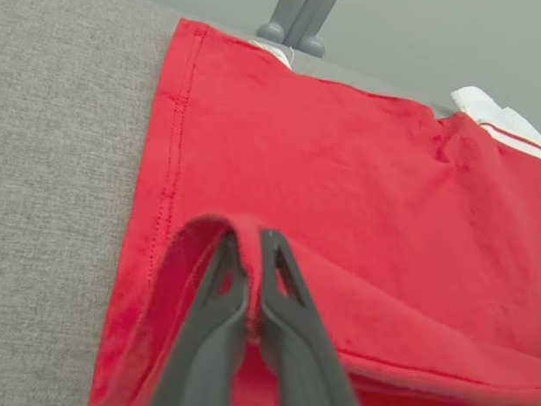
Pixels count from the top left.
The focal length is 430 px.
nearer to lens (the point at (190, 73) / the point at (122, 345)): The point at (122, 345)
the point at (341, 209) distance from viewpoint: 233 mm
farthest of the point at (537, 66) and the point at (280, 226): The point at (537, 66)
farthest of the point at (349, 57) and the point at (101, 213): The point at (349, 57)
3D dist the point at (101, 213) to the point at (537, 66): 770 mm
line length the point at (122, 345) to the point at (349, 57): 624 mm
